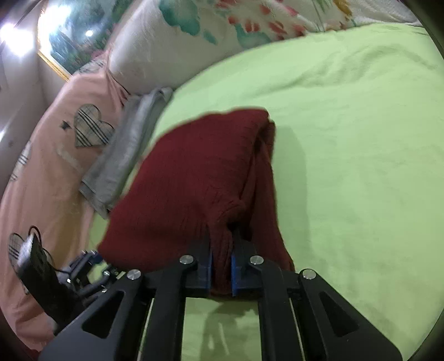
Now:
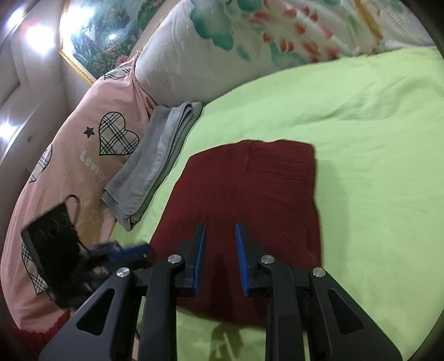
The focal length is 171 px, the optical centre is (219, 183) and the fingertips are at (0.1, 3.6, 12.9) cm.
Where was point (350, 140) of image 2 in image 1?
[312, 103]
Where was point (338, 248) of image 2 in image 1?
[298, 205]
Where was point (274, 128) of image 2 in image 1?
[236, 101]
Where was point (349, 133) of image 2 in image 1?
[311, 97]
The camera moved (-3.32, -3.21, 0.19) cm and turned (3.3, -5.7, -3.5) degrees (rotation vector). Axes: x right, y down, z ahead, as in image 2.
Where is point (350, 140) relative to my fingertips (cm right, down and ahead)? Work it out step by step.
In image 1: (312, 103)
Lens distortion: too large to triangulate
Estimated depth ≈ 18.9 cm
Right of the camera ≈ 19.2 cm
Down from the camera ≈ -6.3 cm
From the fingertips = (right, down, depth) - fingertips = (19.2, -6.3, 18.9) - (0.1, 3.6, 12.9) = (19.1, -9.9, 6.0) cm
Would closing now pinch that exact spot? no
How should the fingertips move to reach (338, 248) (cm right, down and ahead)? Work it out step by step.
In image 1: (298, 205)
Lens distortion: too large to triangulate
Estimated depth ≈ 13.7 cm
Right of the camera ≈ 12.4 cm
Down from the camera ≈ 6.8 cm
From the fingertips = (right, down, depth) - fingertips = (12.4, 6.8, 13.7) - (0.1, 3.6, 12.9) = (12.3, 3.2, 0.8) cm
Would closing now pinch that exact spot? no
